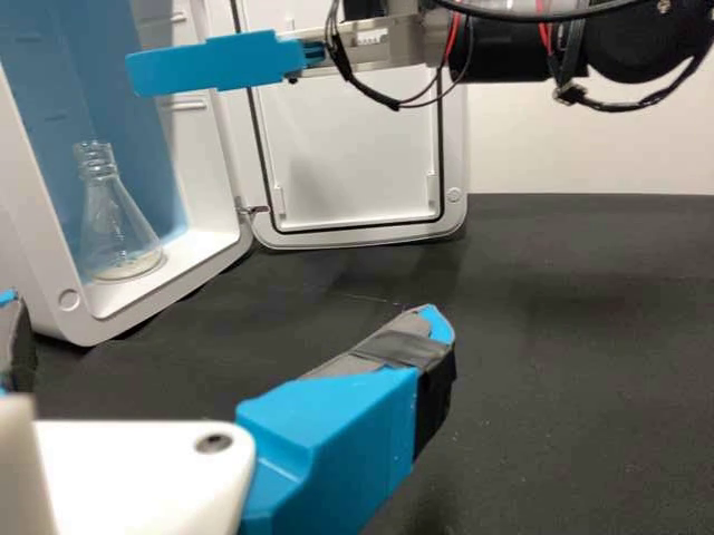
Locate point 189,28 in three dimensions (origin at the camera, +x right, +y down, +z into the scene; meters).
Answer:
(-0.179, -0.261, 0.547)

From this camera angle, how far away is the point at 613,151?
70.1 centimetres

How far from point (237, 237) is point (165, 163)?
0.13 metres

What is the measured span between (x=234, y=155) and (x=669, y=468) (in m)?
0.52

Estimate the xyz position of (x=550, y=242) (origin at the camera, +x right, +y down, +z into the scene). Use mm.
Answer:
(228, -31, 584)

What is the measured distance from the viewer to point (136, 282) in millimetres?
537

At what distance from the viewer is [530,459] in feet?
0.97

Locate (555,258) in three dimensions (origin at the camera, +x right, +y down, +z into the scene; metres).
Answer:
(0.217, -0.012, 0.543)

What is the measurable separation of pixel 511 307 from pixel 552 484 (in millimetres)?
202

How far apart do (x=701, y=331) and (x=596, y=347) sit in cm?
8.5

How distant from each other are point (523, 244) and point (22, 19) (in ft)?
2.10

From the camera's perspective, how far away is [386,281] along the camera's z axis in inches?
21.07

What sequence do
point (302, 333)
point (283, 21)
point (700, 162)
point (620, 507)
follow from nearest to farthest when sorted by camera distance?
point (620, 507) < point (302, 333) < point (283, 21) < point (700, 162)

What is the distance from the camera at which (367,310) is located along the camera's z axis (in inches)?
18.94

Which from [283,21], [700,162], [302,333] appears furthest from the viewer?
[700,162]

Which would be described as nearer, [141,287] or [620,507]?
[620,507]

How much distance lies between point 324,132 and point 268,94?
0.244 ft

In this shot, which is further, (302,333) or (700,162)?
(700,162)

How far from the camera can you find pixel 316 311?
490 millimetres

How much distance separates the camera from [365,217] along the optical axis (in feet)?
2.03

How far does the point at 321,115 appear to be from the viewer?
57.4 centimetres

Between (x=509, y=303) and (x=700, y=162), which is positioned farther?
(x=700, y=162)

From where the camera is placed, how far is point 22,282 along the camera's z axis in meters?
0.43
